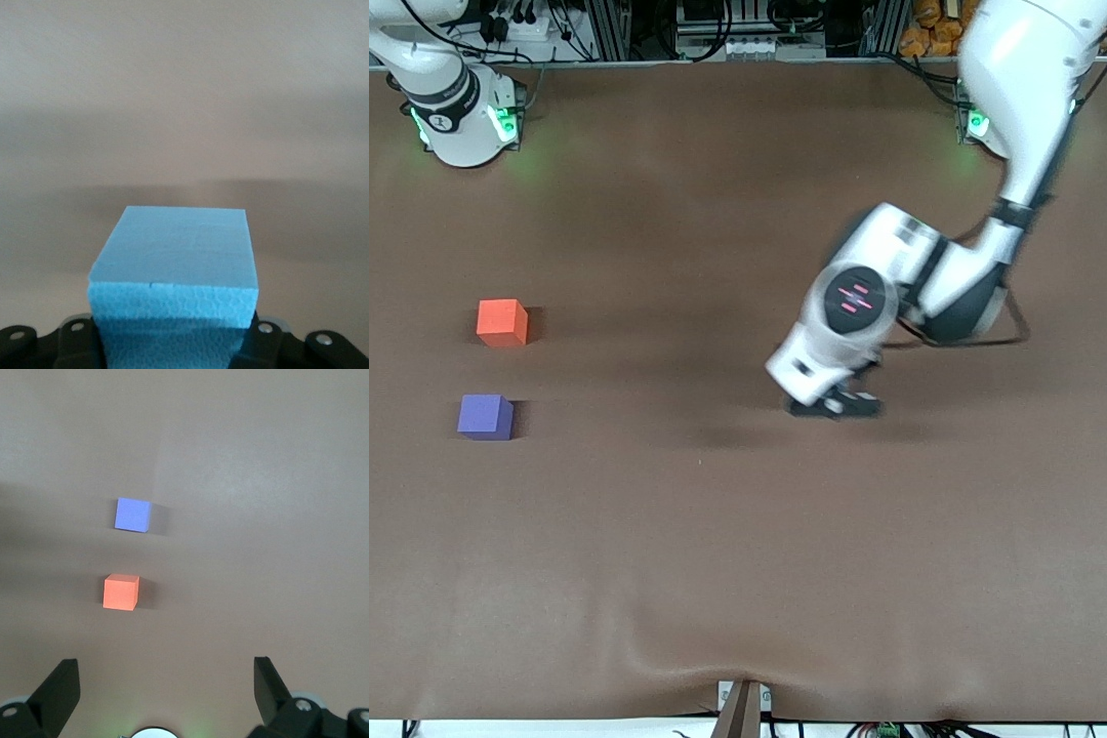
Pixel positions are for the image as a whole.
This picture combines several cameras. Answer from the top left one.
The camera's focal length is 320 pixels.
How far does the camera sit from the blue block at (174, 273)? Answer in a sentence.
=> From where the picture was taken, the blue block at (174, 273) is about 116 mm away.
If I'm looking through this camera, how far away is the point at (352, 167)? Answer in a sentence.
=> The z-distance from the camera to the point at (352, 167) is 211 mm.
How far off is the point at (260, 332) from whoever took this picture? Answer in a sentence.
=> The point at (260, 332) has a depth from the camera of 113 mm.
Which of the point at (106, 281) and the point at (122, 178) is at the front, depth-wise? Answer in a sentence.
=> Weighing the point at (106, 281) against the point at (122, 178) for camera distance, the nearer is the point at (106, 281).
